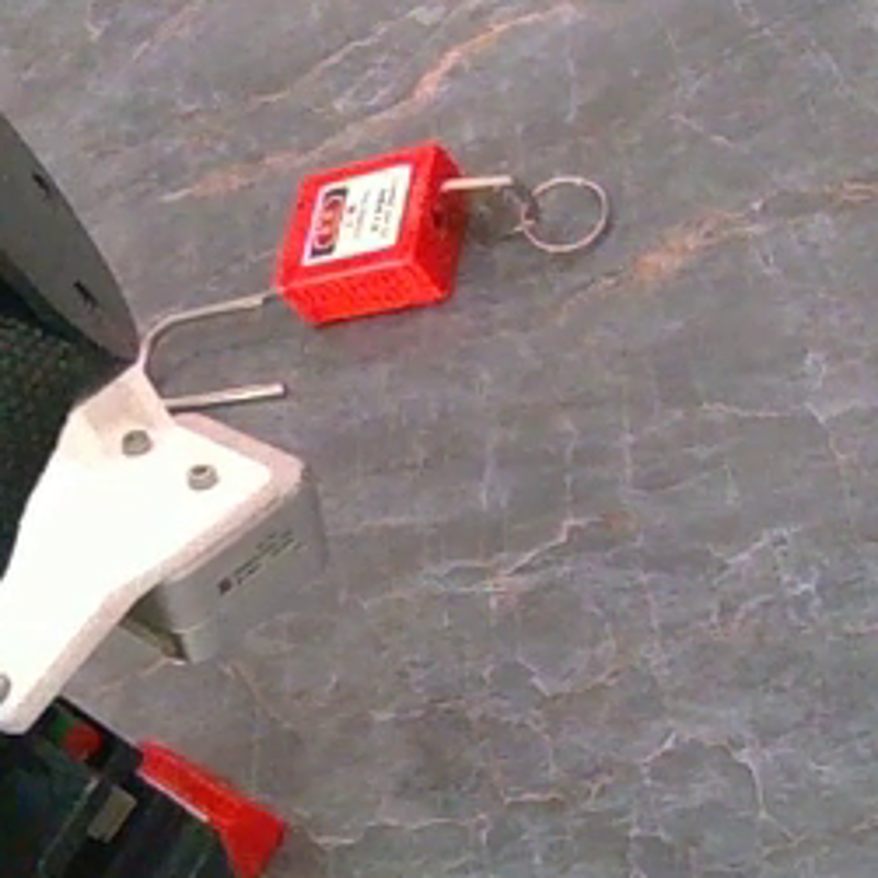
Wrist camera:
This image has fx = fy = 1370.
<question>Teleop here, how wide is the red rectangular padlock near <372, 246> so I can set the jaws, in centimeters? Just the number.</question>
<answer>5.0</answer>
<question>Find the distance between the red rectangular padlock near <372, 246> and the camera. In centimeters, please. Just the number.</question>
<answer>35.7</answer>
